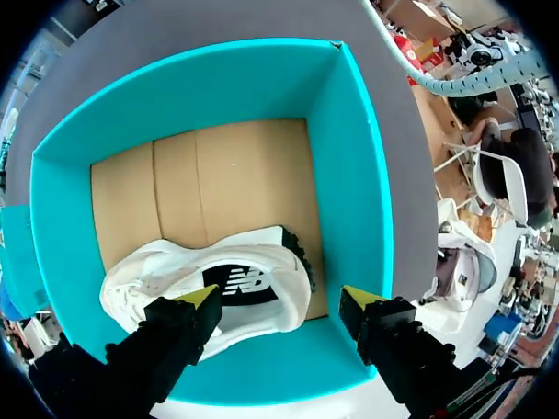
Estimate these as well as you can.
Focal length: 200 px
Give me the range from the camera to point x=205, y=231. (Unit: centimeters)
22.9 centimeters
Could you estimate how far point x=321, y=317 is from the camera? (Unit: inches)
9.7 inches
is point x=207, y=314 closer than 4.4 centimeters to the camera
no
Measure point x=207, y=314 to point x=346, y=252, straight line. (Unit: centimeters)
13.5 centimeters
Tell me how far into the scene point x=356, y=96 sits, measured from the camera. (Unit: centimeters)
10.9 centimeters
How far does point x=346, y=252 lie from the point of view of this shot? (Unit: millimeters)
173 millimeters
